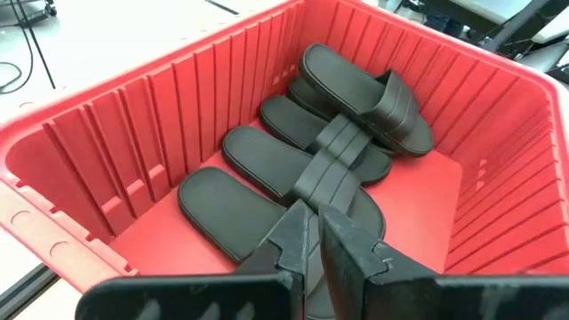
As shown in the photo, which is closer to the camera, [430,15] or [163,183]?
[163,183]

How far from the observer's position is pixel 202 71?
1.085 feet

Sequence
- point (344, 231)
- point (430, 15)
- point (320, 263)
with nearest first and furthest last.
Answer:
point (344, 231), point (320, 263), point (430, 15)

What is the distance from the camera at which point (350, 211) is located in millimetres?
417

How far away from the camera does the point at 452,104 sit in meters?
0.492

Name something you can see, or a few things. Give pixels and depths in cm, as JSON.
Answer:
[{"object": "bin", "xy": [411, 233], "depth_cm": 44.2}]

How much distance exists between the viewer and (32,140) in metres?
0.208

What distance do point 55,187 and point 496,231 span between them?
0.468m

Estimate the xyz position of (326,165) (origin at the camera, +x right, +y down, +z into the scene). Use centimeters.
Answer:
(5.7, 0.4, 41.4)

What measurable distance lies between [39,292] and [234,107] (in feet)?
1.035

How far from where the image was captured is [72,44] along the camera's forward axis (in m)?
2.001

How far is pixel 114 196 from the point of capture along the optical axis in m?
0.304

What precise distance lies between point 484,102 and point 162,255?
53.1cm

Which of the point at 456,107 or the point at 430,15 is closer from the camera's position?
the point at 456,107

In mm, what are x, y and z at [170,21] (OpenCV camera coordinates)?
(-993, -1204, 2437)

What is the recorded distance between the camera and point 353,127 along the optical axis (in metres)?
0.480

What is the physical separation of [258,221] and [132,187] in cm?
15.5

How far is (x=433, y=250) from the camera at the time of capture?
429 mm
